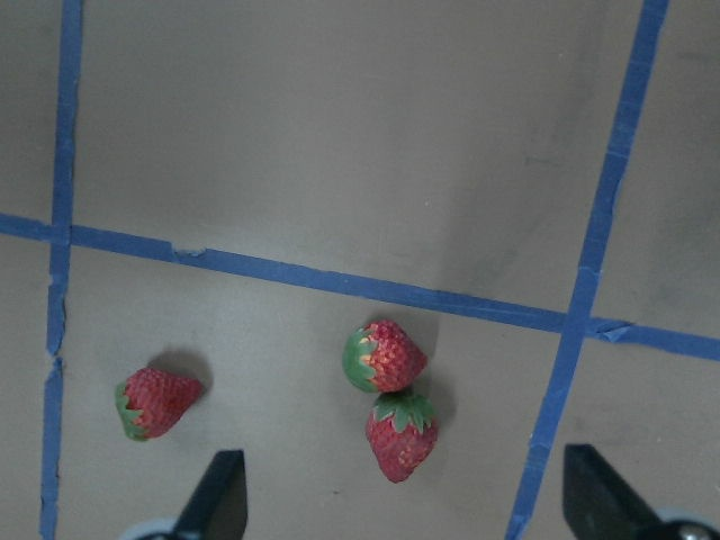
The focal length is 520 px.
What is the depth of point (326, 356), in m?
0.25
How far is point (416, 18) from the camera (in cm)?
21.5
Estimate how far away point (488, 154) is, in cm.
22.4
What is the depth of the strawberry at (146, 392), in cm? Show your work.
Real span ~ 2.9 cm
Endpoints: (130, 376), (176, 421)
Span in the image = sqrt((176 - 130)**2 + (421 - 376)**2) = 64 px
Distance = focal length * real span / span in the image = 520 * 2.9 / 64 = 23.6 cm
